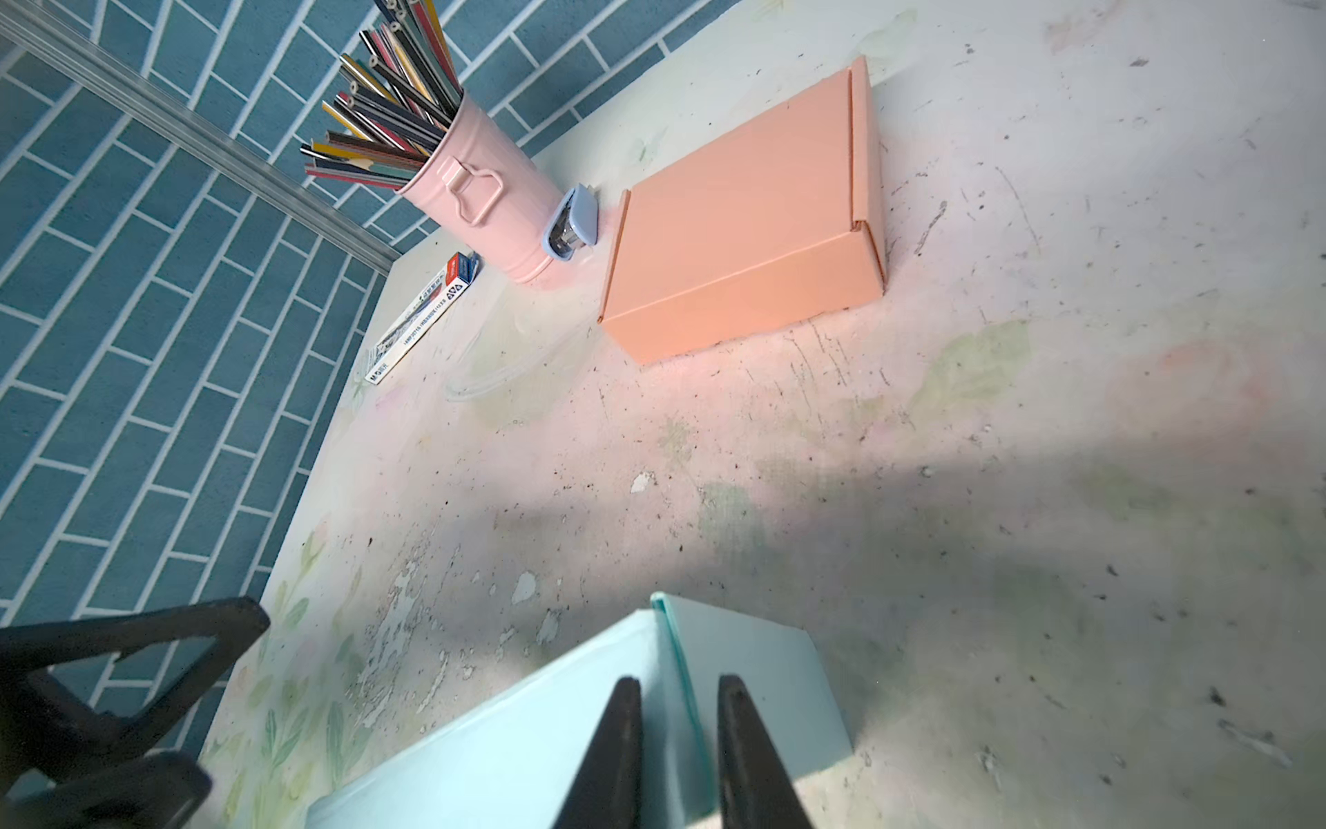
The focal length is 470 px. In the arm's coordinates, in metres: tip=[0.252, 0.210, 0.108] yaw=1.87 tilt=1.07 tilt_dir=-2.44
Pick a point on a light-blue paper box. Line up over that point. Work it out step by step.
Light-blue paper box: at (490, 772)
Where the gripper would land: (678, 701)
Error right in the image ~ -0.054 m
Error up in the image ~ -0.015 m
Image right, in the arm's axes = (cos(yaw), sin(yaw)) = (cos(1.87), sin(1.87)) = (-0.295, 0.956)
Image up, in the arm's axes = (-sin(yaw), cos(yaw)) = (-0.956, -0.295)
Move = error right * image right + error up * image up = -0.054 * (-0.295, 0.956) + (-0.015) * (-0.956, -0.295) = (0.030, -0.047) m
Target = tip + move = (0.252, 0.210) + (0.030, -0.047) = (0.282, 0.163) m
Distance to move = sqrt(0.030**2 + (-0.047)**2) = 0.056 m
Lined up already (within 0.02 m)? 0.056 >= 0.02, so no
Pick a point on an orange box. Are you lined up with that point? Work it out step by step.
Orange box: at (748, 249)
Where the gripper would land: (678, 701)
Error right in the image ~ -0.001 m
Error up in the image ~ 0.176 m
Image right, in the arm's axes = (cos(yaw), sin(yaw)) = (cos(1.87), sin(1.87)) = (-0.295, 0.956)
Image up, in the arm's axes = (-sin(yaw), cos(yaw)) = (-0.956, -0.295)
Move = error right * image right + error up * image up = -0.001 * (-0.295, 0.956) + 0.176 * (-0.956, -0.295) = (-0.168, -0.053) m
Target = tip + move = (0.252, 0.210) + (-0.168, -0.053) = (0.084, 0.157) m
Distance to move = sqrt((-0.168)**2 + (-0.053)**2) = 0.176 m
Lined up (within 0.02 m)? 0.176 >= 0.02, so no
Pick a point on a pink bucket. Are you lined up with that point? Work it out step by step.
Pink bucket: at (481, 188)
Where the gripper would land: (678, 701)
Error right in the image ~ -0.206 m
Error up in the image ~ 0.333 m
Image right, in the arm's axes = (cos(yaw), sin(yaw)) = (cos(1.87), sin(1.87)) = (-0.295, 0.956)
Image up, in the arm's axes = (-sin(yaw), cos(yaw)) = (-0.956, -0.295)
Move = error right * image right + error up * image up = -0.206 * (-0.295, 0.956) + 0.333 * (-0.956, -0.295) = (-0.258, -0.295) m
Target = tip + move = (0.252, 0.210) + (-0.258, -0.295) = (-0.006, -0.085) m
Distance to move = sqrt((-0.258)**2 + (-0.295)**2) = 0.392 m
Lined up (within 0.02 m)? 0.392 >= 0.02, so no
